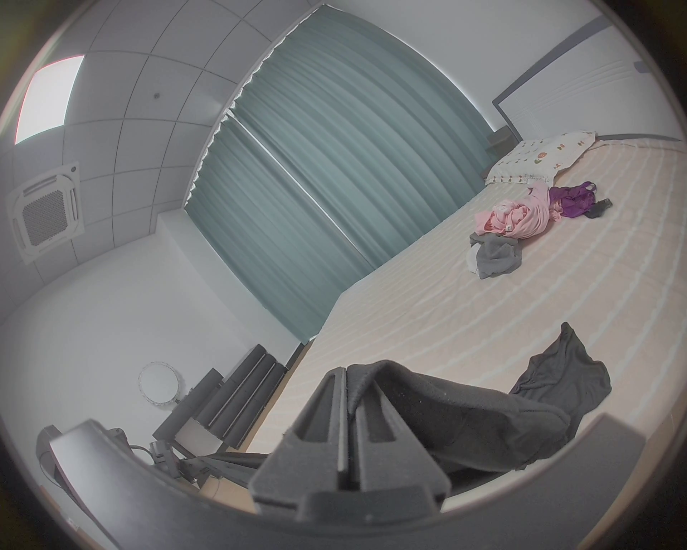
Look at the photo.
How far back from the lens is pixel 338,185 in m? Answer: Around 1.62m.
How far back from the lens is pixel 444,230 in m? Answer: Around 1.06m.
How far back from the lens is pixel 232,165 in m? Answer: Around 1.80m.
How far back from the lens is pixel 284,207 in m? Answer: Around 1.85m.
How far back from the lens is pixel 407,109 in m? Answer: Around 1.18m.
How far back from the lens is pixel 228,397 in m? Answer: Around 1.59m.
